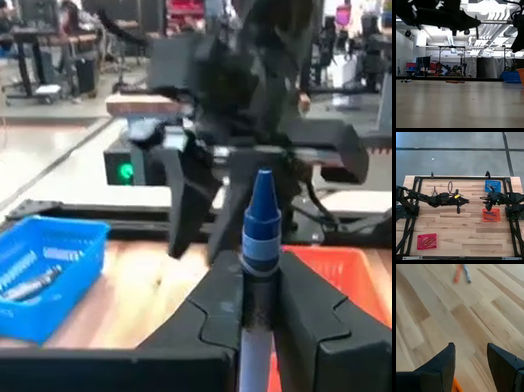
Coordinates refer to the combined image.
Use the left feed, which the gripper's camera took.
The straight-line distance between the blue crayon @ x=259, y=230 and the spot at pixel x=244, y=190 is 163 mm.
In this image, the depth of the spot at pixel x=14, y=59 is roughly 5398 mm.
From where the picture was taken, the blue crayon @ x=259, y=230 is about 85 mm away.
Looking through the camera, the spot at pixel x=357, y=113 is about 4417 mm away.
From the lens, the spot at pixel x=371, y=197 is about 630 mm away.
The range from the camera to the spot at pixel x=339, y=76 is 1731 mm.
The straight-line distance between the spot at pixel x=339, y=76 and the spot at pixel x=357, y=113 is 2971 mm.
